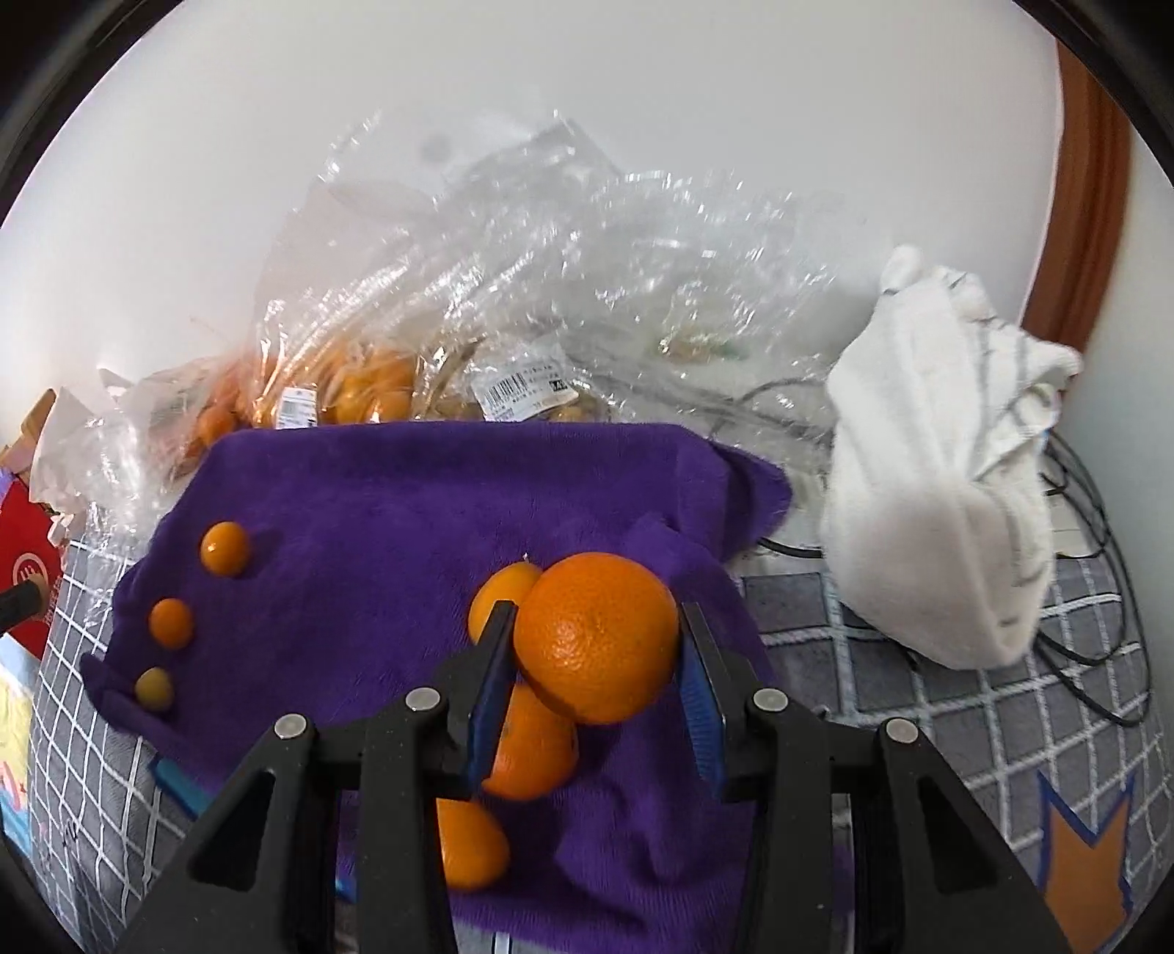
If the white towel at (935, 531) were picked up and set down at the purple towel at (376, 531), it would have traveled across the image to the left.
from the camera's view, the purple towel at (376, 531) is, relative to the orange at (596, 634), on the left.
the orange at (596, 634) is the destination; in depth from the camera, the purple towel at (376, 531) goes closer
